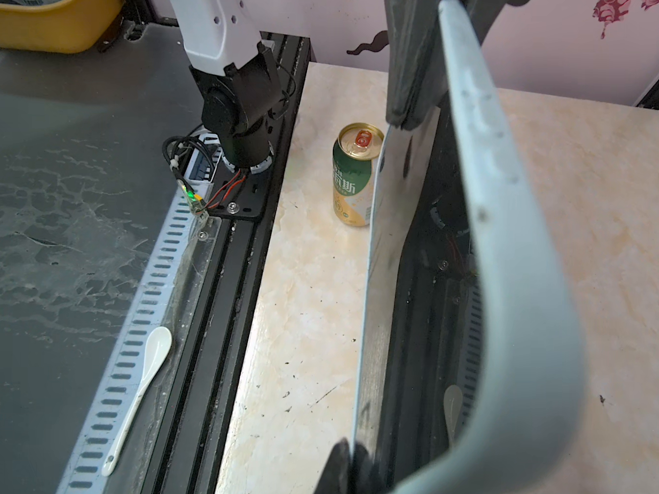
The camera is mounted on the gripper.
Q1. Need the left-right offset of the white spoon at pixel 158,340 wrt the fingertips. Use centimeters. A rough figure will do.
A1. 22 cm to the left.

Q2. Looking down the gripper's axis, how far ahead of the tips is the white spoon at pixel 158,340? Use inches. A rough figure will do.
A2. ~8 in.

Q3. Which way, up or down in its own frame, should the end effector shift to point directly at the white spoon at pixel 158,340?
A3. Down.

